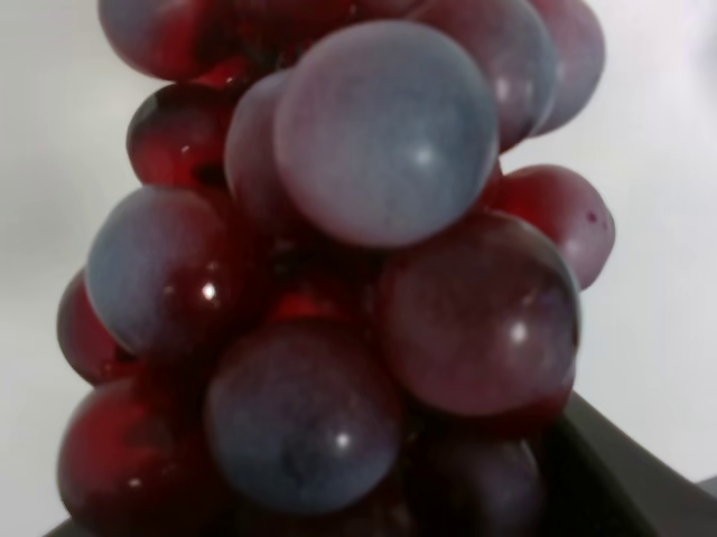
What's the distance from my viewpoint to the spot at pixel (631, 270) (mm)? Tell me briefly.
The distance from the camera to the spot at pixel (631, 270) is 313 mm.
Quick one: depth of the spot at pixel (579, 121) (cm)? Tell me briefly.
Looking through the camera, the spot at pixel (579, 121) is about 28.5 cm away.
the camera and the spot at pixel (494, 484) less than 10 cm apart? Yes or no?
yes
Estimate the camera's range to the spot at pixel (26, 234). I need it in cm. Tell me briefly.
Measured from the camera, the spot at pixel (26, 234) is 29.5 cm away.
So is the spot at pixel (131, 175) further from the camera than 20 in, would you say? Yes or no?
no
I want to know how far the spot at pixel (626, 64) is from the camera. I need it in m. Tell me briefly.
The distance from the camera to the spot at pixel (626, 64) is 0.277 m.
